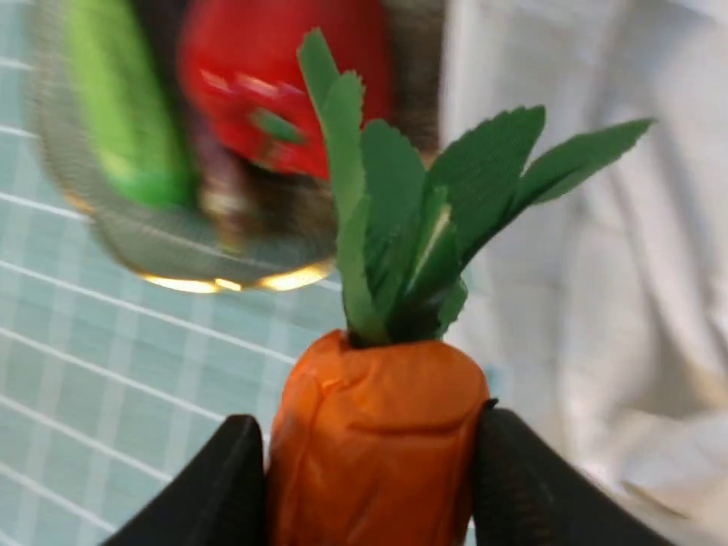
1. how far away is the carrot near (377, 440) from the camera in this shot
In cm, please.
About 9.0 cm from the camera.
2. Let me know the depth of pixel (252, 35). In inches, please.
The camera is 10.3 in from pixel (252, 35).
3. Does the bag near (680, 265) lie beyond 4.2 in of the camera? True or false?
True
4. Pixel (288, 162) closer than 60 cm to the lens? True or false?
True
